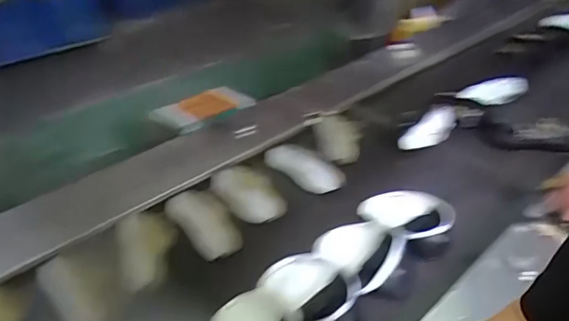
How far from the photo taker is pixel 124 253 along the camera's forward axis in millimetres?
978

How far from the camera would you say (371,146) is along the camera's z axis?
131.7 cm

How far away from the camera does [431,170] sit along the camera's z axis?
1.231 m

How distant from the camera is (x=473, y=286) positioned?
35.23 inches

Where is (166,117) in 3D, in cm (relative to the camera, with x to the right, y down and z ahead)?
(-49.3, -18.0, 183.0)

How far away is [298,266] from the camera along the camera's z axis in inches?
38.59

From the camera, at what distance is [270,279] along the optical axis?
955 millimetres

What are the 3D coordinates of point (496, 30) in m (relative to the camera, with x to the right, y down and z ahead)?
(1.012, -0.619, 2.089)

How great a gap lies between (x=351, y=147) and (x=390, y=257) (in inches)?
18.48

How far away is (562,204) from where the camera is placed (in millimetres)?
1010

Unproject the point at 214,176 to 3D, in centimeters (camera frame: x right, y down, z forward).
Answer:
(-19.6, 4.4, 122.2)

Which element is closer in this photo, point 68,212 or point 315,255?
point 315,255

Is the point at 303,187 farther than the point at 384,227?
Yes

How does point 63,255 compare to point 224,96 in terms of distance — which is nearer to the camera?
point 63,255

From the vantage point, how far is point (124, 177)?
3.958ft

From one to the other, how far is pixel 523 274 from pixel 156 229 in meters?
0.838

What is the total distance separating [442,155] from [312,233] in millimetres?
481

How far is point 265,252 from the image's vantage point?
1017 mm

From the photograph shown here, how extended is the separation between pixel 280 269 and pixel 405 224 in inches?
12.57

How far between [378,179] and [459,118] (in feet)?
1.311

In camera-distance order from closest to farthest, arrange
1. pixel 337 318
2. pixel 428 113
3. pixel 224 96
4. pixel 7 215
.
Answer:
pixel 337 318 → pixel 7 215 → pixel 428 113 → pixel 224 96

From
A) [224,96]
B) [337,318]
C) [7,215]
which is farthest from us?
[224,96]

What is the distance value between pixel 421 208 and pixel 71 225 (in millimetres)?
931
